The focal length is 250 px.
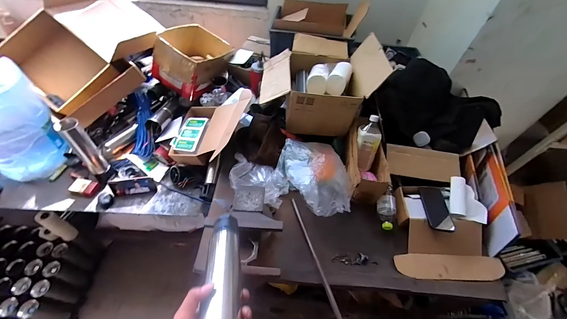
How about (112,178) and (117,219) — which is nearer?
(112,178)

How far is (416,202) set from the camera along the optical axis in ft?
2.889

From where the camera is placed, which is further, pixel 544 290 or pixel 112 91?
pixel 544 290

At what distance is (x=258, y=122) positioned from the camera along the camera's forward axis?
0.976m

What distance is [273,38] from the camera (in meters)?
1.160

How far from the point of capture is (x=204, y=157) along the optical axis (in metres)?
0.990

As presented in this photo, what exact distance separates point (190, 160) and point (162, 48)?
502 millimetres

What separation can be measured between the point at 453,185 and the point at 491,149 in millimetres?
228

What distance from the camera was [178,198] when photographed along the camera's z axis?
101.2cm

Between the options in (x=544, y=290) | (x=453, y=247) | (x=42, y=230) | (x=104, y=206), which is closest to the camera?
(x=453, y=247)

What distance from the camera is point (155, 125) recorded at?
1074mm

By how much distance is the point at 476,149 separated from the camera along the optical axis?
37.80 inches

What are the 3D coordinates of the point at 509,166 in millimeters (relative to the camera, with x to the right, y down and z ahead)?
(1619, 50, 1774)

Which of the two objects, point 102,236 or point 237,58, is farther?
point 102,236

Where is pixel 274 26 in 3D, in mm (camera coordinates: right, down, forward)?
(-40, -610, 1138)

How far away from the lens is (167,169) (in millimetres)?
1098

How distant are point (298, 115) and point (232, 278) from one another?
660mm

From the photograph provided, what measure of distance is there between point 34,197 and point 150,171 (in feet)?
1.392

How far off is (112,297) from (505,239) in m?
1.742

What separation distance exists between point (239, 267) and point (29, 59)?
1344mm

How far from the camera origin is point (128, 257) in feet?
4.643

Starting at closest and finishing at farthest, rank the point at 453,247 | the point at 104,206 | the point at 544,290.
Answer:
the point at 453,247 < the point at 104,206 < the point at 544,290

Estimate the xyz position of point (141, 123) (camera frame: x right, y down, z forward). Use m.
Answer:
(-0.627, -0.158, 1.095)
